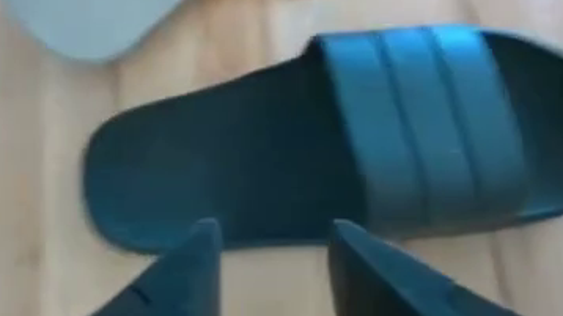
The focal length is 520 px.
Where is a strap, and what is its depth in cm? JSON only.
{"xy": [420, 91], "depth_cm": 20.2}
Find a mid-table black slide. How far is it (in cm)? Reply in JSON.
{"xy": [426, 131], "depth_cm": 19.6}
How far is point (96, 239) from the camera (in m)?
0.27
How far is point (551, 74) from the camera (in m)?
0.22
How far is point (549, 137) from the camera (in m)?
0.22
